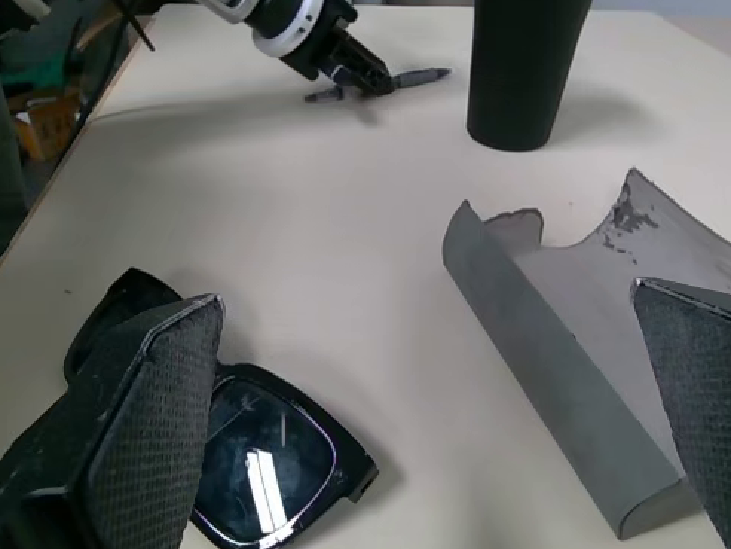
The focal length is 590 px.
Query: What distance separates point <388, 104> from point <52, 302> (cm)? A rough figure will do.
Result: 28 centimetres
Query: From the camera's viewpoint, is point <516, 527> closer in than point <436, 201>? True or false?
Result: true
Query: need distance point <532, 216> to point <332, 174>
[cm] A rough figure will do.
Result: 13 centimetres
